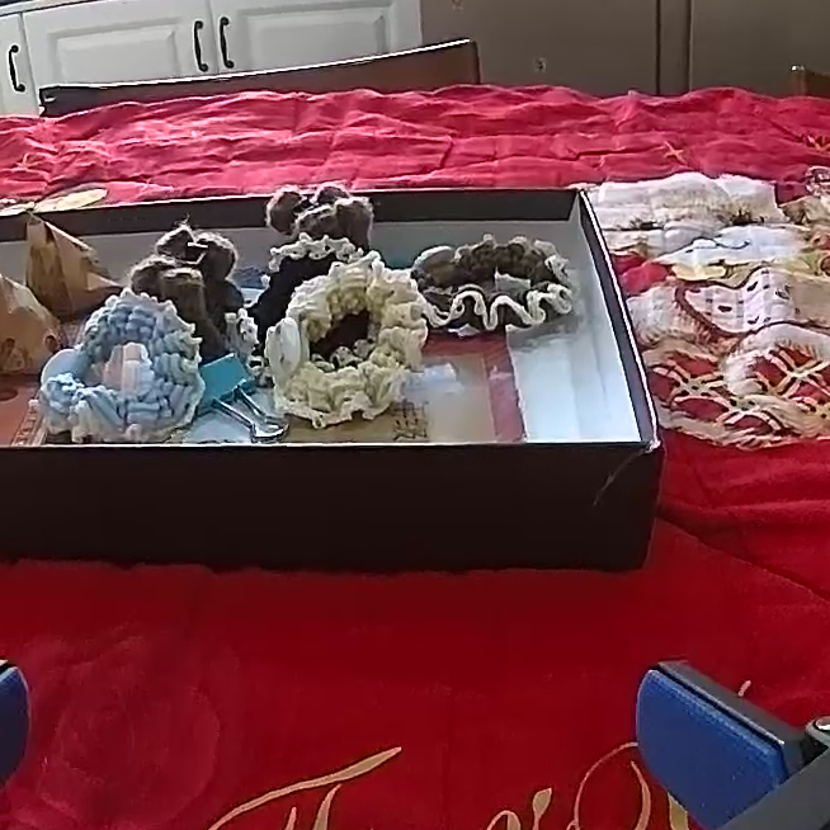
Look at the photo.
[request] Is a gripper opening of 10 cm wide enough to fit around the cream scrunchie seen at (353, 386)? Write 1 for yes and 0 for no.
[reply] 1
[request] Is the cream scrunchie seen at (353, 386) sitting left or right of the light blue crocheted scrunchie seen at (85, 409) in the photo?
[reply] Right
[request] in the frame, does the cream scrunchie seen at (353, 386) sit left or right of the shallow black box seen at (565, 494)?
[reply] Left
